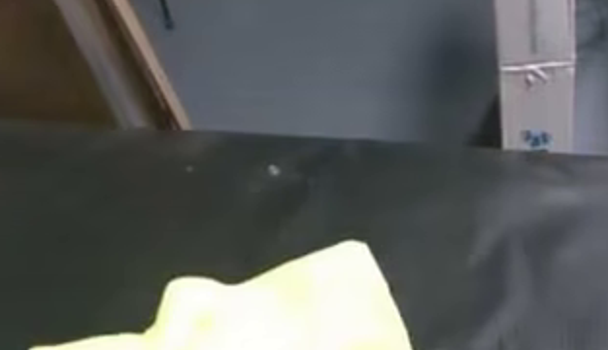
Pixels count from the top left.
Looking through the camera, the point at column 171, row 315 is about 0.252 m away.
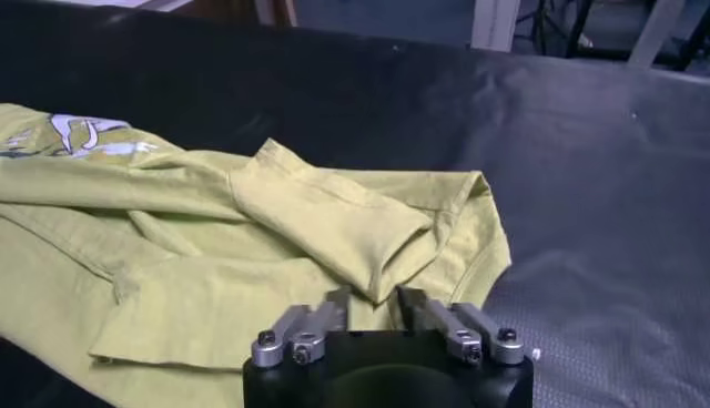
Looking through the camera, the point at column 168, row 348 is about 0.220 m away.
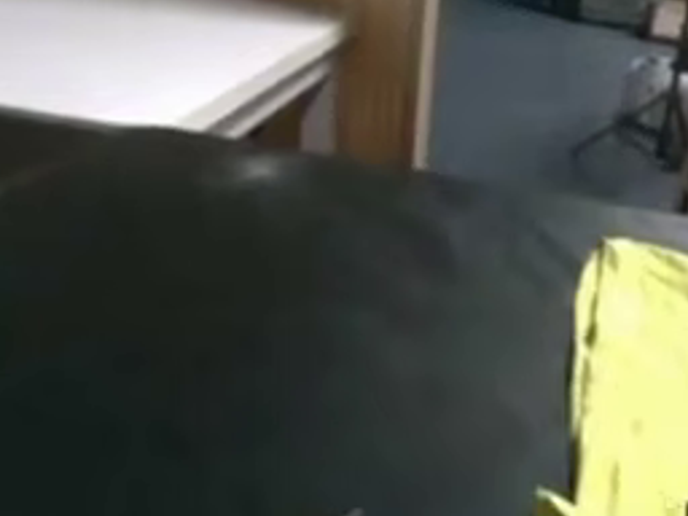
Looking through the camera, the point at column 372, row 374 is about 0.368 m away.
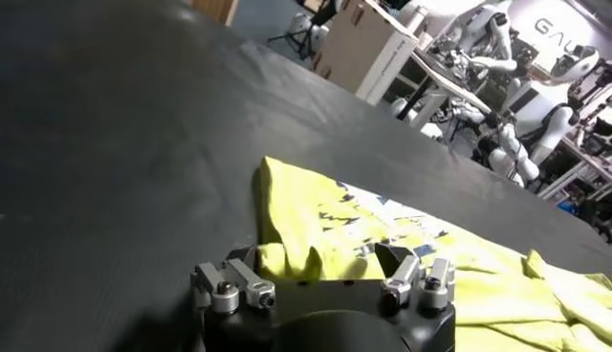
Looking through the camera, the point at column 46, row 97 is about 0.231 m away.
